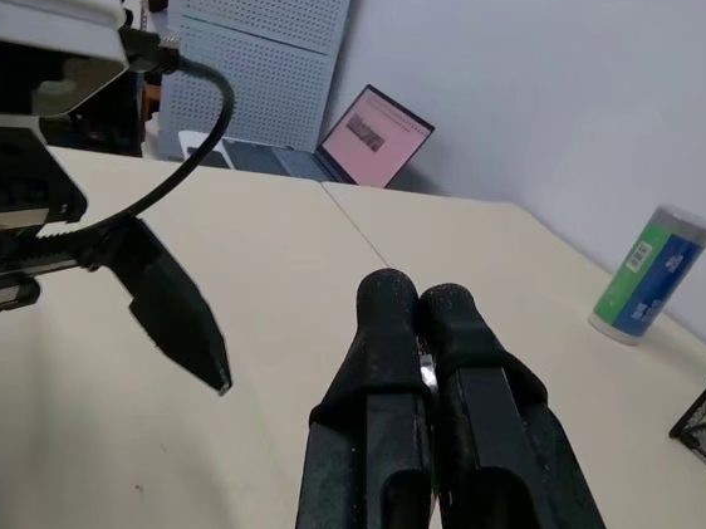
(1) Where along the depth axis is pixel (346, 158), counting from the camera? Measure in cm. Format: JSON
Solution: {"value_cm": 115.3}
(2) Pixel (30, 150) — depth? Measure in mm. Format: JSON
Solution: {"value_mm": 151}
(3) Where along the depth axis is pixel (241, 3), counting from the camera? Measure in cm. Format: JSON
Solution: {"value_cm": 130.2}
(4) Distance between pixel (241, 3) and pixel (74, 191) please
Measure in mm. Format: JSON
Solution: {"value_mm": 1335}
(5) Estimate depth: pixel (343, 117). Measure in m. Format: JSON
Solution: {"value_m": 1.242}
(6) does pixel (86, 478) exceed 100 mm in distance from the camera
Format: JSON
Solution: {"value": true}
